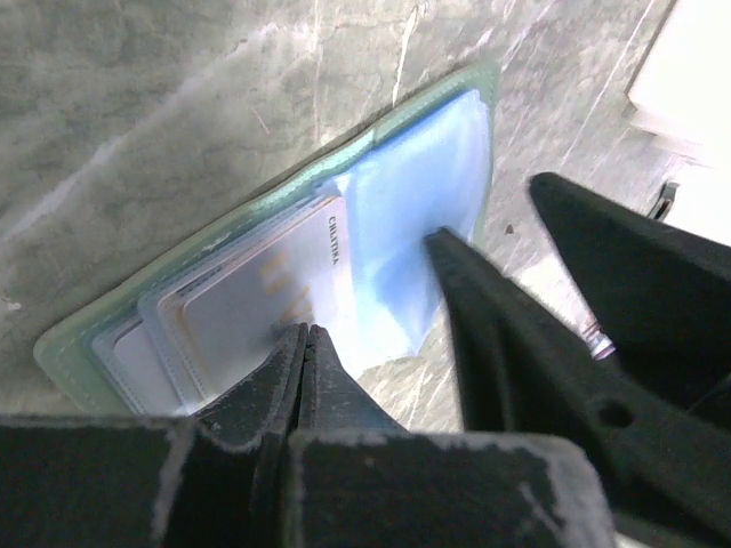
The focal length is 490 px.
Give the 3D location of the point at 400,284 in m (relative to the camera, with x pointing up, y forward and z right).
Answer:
(-0.004, 0.183, 0.012)

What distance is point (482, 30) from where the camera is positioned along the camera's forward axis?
6.42 inches

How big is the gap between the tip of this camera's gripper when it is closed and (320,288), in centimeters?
1.5

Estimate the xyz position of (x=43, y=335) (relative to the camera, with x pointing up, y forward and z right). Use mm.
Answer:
(-13, 98, -67)

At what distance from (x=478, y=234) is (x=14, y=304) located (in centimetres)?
19.3

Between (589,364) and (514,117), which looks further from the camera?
(514,117)

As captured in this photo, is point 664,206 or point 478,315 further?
point 664,206

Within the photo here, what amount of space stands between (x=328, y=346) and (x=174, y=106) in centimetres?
6.4

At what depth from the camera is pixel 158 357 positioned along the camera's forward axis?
4.62 inches

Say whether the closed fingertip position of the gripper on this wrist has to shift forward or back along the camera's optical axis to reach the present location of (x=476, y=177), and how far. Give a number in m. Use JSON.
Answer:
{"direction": "forward", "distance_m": 0.043}

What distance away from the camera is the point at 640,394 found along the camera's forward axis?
0.126 meters

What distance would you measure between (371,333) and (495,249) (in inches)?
4.32

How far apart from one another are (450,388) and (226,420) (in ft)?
0.874

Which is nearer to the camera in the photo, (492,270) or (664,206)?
(492,270)

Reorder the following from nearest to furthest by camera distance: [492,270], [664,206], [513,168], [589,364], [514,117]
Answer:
[589,364]
[492,270]
[514,117]
[513,168]
[664,206]

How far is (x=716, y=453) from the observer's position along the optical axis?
0.362ft

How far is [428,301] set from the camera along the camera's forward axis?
0.662ft

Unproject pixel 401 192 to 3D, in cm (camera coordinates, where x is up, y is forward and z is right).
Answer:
(2.6, 16.1, 1.1)

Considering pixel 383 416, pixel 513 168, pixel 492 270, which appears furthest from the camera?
pixel 513 168

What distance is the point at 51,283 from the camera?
0.309ft

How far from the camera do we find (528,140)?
0.230m

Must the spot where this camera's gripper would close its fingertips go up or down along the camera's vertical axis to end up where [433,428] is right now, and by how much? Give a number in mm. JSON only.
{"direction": "down", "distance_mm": 88}

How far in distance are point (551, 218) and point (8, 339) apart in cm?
18.0

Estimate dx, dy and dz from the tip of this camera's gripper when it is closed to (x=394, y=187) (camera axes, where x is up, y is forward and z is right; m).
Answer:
(0.046, 0.009, 0.026)

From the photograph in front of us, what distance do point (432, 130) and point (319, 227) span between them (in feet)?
0.169

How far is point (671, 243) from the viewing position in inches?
6.53

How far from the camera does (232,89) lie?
0.105 meters
